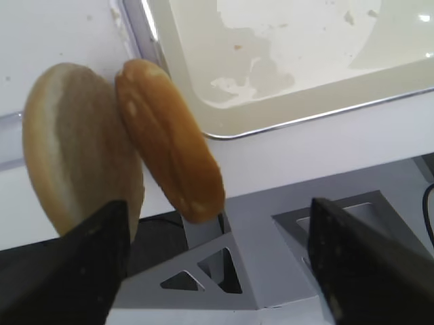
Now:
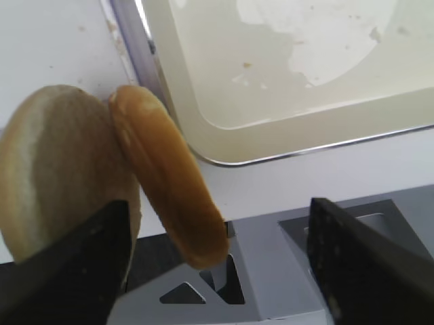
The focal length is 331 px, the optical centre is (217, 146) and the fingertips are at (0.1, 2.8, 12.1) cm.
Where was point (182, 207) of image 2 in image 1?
[186, 157]
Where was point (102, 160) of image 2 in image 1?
[110, 131]
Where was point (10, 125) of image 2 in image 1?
[34, 90]
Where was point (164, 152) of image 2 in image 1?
[168, 108]
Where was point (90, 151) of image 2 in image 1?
[100, 122]
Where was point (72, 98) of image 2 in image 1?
[84, 74]
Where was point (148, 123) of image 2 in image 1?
[153, 85]
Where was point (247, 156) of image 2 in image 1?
[240, 130]
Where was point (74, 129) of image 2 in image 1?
[87, 101]
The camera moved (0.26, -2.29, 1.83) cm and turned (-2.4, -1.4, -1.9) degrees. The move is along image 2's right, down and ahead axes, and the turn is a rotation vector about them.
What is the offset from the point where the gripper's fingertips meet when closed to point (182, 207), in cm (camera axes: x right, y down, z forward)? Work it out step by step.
In image 1: (186, 157)
Lens distortion: small
With the camera's turn undone = (186, 157) rotated by (2.4, 1.4, 1.9) degrees = (194, 142)
Shift in y = 142 - 207 = -65 px
Pixels from centre = 142 - 146 = -4 px
Depth = (focal length * move down - pixels from centre * move ahead) / shift = (331 * (-2.29) - (-4) * 1.83) / (-65) = (-757.99 - (-7.32)) / (-65) = -750.67 / (-65) = 11.5 cm
Right of the camera = (x - centre x) * depth / focal length = (182 - 217) * 11.5 / 331 = -1.2 cm
Down from the camera = (y - centre y) * depth / focal length = (207 - 146) * 11.5 / 331 = 2.1 cm
From the fingertips = (right, down, depth) - fingertips = (-1.2, 2.1, 11.5) - (0.1, 2.8, 12.1) = (-1.3, -0.7, -0.6) cm
If I closed now, would that point be between the fingertips? yes
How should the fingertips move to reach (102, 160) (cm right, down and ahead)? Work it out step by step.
In image 1: (110, 131)
Lens distortion: small
With the camera's turn undone = (110, 131) rotated by (2.4, 1.4, 1.9) degrees = (119, 114)
Shift in y = 114 - 160 = -46 px
Pixels from centre = 114 - 146 = -32 px
Depth = (focal length * move down - pixels from centre * move ahead) / shift = (331 * (-2.29) - (-32) * 1.83) / (-46) = (-757.99 - (-58.56)) / (-46) = -699.43 / (-46) = 15.2 cm
Right of the camera = (x - centre x) * depth / focal length = (102 - 217) * 15.2 / 331 = -5.3 cm
Down from the camera = (y - centre y) * depth / focal length = (160 - 146) * 15.2 / 331 = 0.6 cm
From the fingertips = (right, down, depth) - fingertips = (-5.3, 0.6, 15.2) - (0.1, 2.8, 12.1) = (-5.4, -2.2, 3.1) cm
If I closed now, would that point be between the fingertips? no
